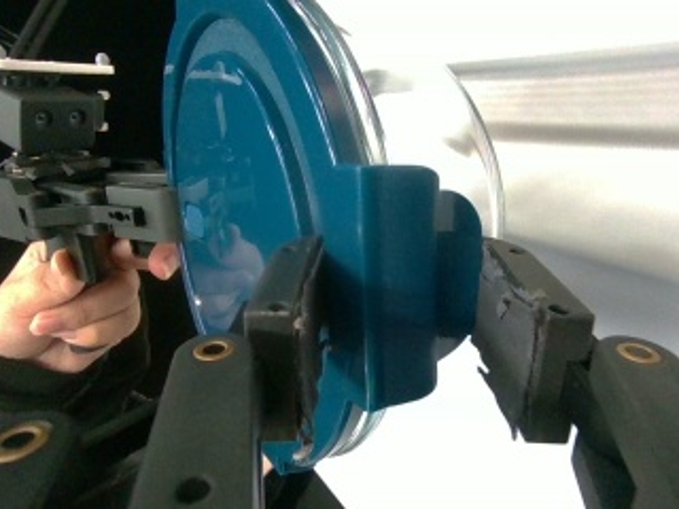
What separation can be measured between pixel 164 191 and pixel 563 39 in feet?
1.196

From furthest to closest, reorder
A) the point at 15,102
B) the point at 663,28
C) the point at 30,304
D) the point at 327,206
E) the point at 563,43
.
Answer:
the point at 563,43 > the point at 663,28 > the point at 30,304 > the point at 15,102 > the point at 327,206

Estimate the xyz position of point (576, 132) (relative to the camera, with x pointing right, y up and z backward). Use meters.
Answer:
(0.176, 0.091, -0.337)

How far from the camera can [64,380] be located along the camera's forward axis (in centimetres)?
32.1

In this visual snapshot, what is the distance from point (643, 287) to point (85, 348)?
13.79 inches

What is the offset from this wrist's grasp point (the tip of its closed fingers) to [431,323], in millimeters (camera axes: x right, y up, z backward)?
(8, -6, 15)

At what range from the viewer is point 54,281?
25.7 cm

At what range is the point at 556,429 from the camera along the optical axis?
0.077 m

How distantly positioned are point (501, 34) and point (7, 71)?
16.31 inches

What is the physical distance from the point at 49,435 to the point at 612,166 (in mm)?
344

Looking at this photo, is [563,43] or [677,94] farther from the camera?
[563,43]

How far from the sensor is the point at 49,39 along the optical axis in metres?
0.986

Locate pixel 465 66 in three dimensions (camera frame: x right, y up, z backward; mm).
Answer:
(128, 190, -461)

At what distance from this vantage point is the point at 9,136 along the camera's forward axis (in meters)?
0.243

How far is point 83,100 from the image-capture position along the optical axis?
0.264 m

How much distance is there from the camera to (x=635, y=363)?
0.066m

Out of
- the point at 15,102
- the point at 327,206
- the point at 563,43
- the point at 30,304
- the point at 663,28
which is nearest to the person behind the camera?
the point at 327,206

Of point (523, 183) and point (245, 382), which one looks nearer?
point (245, 382)

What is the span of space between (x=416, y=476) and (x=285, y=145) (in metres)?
0.294

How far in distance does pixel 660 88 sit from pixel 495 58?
170 mm

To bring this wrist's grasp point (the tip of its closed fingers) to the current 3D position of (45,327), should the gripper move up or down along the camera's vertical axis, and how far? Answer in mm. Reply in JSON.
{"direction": "down", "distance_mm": 34}

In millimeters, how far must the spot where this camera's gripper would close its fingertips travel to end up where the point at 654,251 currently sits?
234

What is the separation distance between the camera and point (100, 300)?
0.923 ft

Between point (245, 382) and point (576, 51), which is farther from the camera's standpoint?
point (576, 51)

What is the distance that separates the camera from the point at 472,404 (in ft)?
1.068

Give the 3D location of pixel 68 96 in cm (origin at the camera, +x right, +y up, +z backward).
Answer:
(-14.9, 8.7, -25.7)

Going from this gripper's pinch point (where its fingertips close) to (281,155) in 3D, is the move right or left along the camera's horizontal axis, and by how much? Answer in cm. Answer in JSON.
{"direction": "left", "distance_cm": 2.7}
